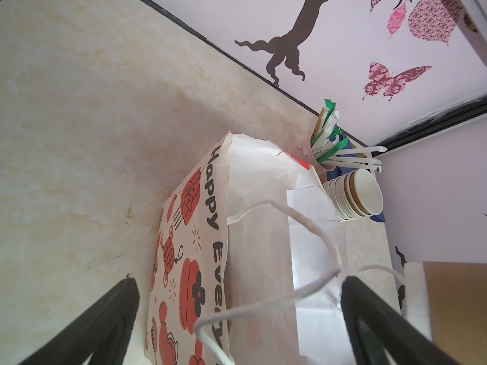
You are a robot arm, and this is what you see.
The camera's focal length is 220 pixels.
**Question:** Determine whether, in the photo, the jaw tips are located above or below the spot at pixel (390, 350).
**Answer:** Above.

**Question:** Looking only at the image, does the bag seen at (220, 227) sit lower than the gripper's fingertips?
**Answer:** No.

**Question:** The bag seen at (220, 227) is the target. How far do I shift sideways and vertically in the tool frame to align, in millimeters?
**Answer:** 12 millimeters left, 20 millimeters down.

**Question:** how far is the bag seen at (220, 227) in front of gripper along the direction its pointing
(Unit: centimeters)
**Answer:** 6.3 centimeters.

